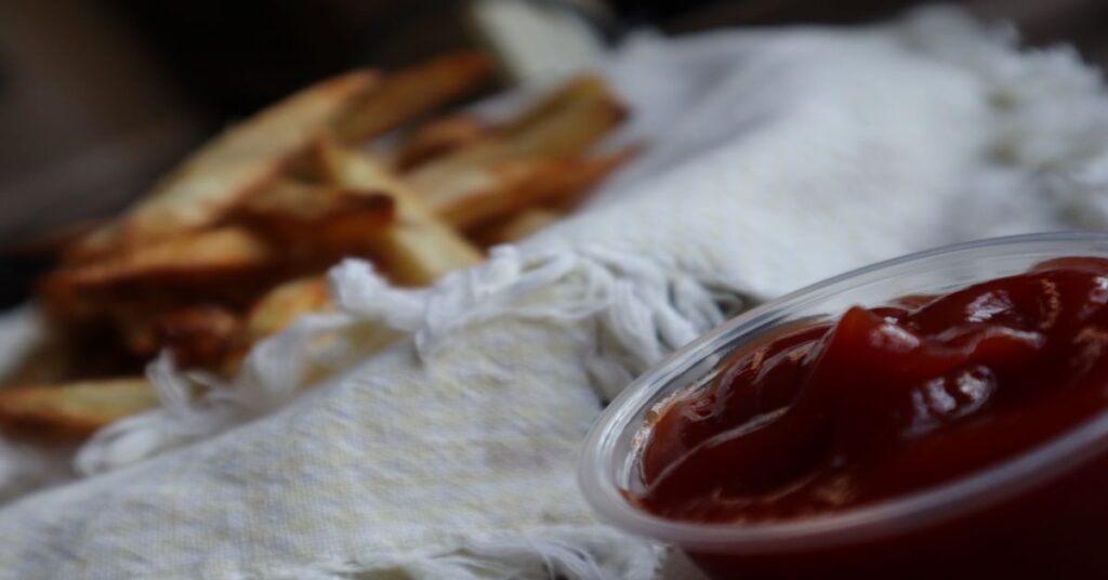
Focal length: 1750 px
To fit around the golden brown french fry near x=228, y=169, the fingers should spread 0.5 inches.
